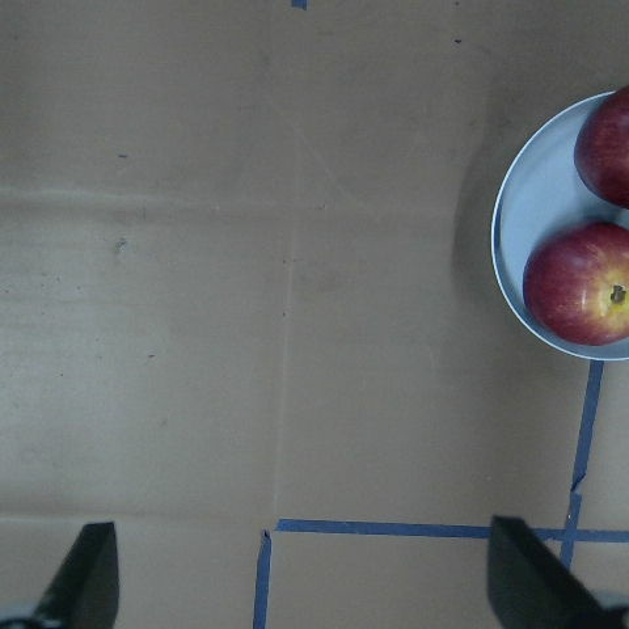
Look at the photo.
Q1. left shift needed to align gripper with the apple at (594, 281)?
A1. No

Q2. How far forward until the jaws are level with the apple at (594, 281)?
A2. 21.1 centimeters

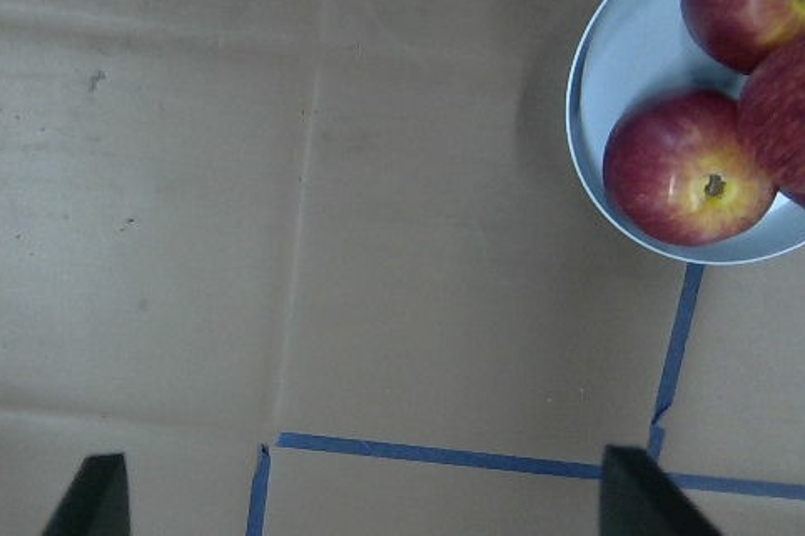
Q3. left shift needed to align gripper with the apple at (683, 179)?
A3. No

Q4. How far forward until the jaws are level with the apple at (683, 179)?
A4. 21.0 centimeters

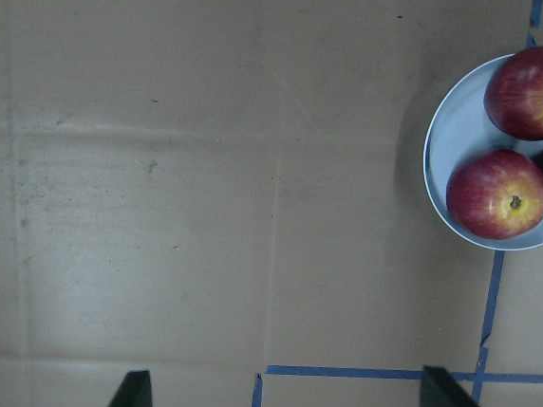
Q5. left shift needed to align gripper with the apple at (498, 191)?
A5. No

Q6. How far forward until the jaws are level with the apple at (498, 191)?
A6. 20.9 centimeters

